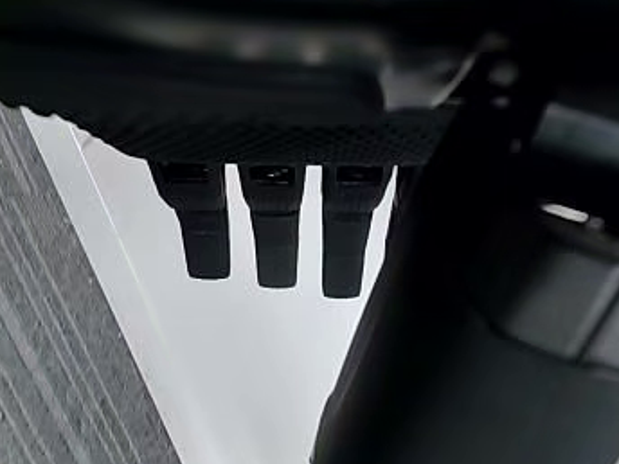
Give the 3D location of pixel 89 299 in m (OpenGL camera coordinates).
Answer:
(-0.256, -0.078, -0.617)

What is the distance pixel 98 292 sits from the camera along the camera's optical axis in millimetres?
625

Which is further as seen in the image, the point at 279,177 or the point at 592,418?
the point at 279,177

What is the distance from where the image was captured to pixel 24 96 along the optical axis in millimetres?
57

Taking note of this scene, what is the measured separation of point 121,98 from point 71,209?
0.62 meters

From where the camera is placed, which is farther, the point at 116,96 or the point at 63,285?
the point at 63,285

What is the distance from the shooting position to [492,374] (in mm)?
40

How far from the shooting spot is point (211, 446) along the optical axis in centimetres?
56.7

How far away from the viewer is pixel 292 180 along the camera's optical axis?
139 mm

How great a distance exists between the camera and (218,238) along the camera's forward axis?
163 millimetres

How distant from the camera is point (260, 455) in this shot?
0.51 m

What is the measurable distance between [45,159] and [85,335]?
0.657 feet

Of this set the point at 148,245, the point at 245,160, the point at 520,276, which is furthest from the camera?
the point at 148,245

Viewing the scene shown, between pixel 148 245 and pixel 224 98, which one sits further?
pixel 148 245

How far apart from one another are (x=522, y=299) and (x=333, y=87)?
0.084 ft

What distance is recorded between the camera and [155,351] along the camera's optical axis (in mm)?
589

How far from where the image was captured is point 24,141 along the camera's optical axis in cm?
61.7

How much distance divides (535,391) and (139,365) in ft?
2.12

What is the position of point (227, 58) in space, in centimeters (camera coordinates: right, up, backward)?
(-0.7, 1.4, -4.9)

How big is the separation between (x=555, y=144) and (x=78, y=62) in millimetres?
41

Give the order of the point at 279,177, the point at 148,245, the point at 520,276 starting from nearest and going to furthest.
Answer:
1. the point at 520,276
2. the point at 279,177
3. the point at 148,245

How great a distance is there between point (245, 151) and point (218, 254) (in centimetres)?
9.6

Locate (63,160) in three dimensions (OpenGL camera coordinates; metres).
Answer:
(-0.262, 0.073, -0.595)
